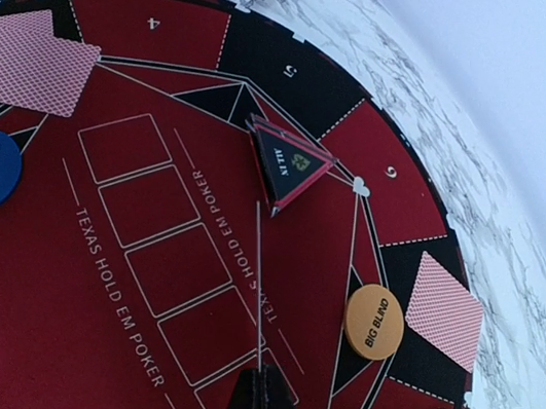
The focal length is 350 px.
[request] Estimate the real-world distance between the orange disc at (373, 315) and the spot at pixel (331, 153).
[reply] 11.8 centimetres
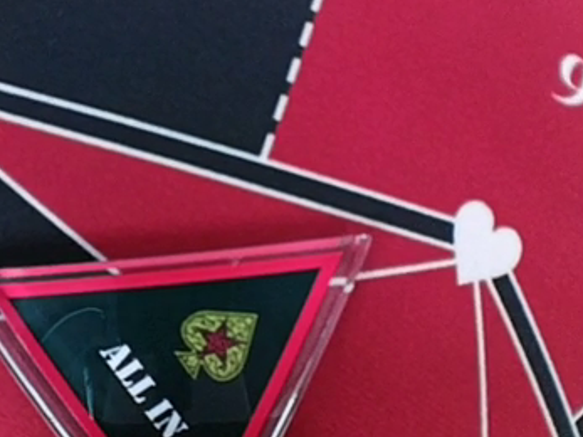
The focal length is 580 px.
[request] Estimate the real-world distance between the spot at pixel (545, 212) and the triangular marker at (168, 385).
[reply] 8.1 centimetres
